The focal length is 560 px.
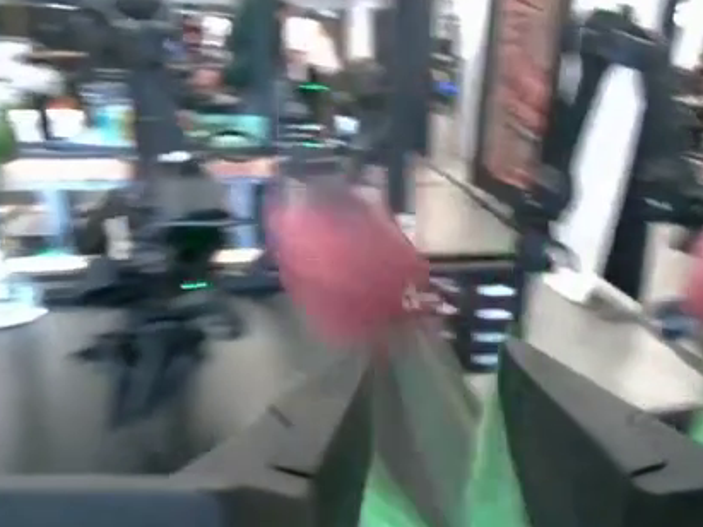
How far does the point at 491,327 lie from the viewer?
0.928 m

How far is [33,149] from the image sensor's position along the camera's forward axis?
6.337 feet

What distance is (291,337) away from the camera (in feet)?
2.399

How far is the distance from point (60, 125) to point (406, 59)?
1.715 meters

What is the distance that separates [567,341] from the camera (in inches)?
104.03

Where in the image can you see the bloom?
[346, 264]

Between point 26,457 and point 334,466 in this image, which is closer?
point 334,466

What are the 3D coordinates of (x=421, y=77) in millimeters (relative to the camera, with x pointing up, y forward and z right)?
(265, 790, 101)

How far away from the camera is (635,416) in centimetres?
7.0

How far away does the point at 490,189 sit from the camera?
415.7cm

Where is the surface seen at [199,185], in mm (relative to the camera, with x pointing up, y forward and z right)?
(73, 537, -143)

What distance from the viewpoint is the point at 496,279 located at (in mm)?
919

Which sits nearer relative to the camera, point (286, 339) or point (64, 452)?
point (64, 452)

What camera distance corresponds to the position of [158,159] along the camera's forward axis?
1.913ft

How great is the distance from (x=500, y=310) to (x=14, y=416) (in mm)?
689

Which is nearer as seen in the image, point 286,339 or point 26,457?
point 26,457

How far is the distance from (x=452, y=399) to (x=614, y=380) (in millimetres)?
2034

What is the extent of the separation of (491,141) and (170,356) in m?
3.946
